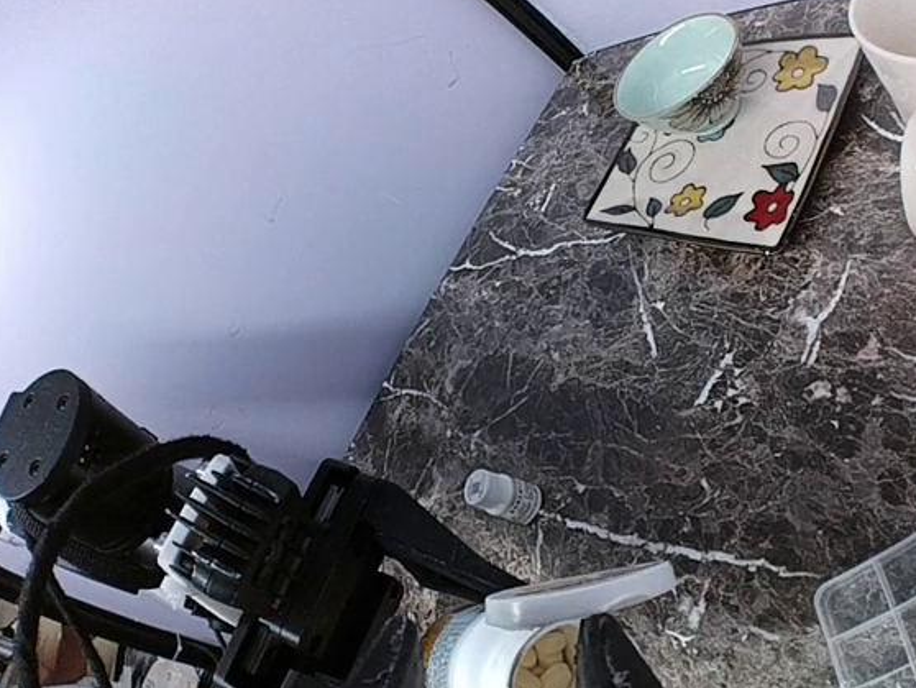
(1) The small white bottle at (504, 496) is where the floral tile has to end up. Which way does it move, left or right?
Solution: left
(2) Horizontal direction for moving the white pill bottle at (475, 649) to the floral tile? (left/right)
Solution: right
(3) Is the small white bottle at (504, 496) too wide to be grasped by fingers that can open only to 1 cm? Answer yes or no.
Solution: yes
